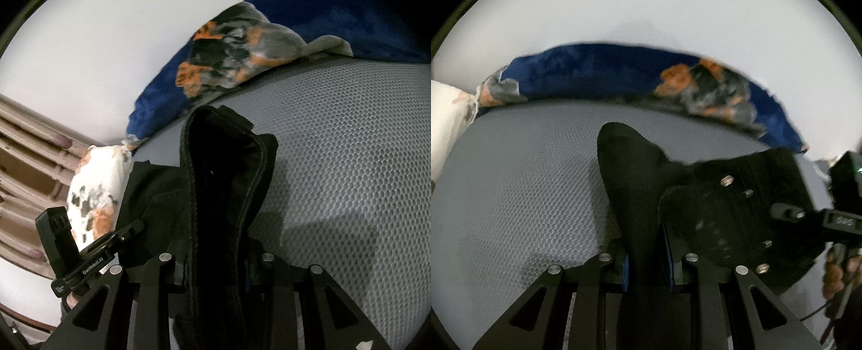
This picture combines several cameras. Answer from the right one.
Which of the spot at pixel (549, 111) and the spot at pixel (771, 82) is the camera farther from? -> The spot at pixel (771, 82)
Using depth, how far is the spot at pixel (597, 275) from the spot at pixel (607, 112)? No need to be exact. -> Around 259mm
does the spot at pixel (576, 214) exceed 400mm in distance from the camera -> No
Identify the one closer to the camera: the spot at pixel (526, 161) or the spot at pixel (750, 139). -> The spot at pixel (526, 161)
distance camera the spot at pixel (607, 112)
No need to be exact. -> Around 262mm
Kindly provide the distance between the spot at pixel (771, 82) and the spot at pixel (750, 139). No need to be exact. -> Around 193mm
